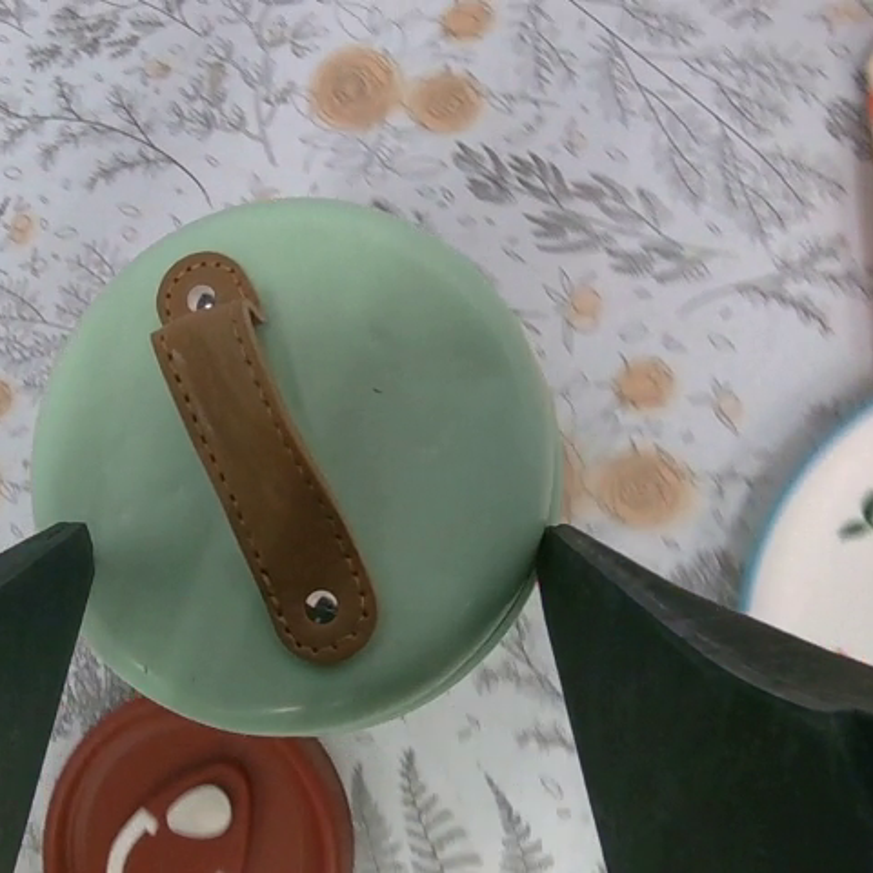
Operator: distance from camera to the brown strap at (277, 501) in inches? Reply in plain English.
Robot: I'd estimate 5.5 inches.
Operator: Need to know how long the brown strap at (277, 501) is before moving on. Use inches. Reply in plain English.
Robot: Somewhere around 3.1 inches.
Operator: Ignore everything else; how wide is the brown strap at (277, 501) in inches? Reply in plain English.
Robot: That'd be about 0.7 inches.
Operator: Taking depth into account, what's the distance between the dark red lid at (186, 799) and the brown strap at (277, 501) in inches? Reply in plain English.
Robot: Around 7.3 inches.
